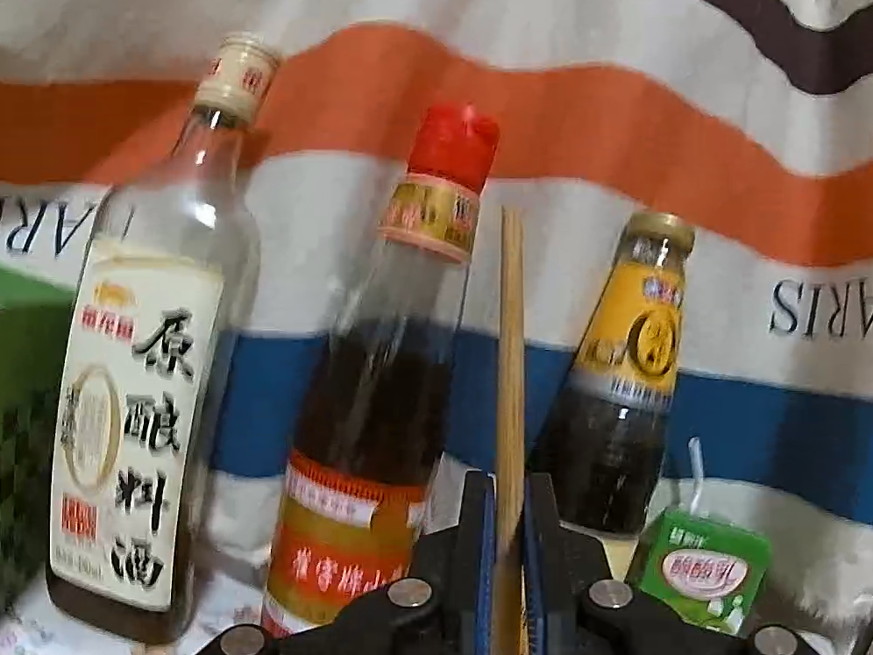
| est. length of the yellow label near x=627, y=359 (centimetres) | 6.2 |
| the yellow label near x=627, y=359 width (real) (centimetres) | 4.1 |
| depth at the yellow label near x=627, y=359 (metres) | 0.225 |
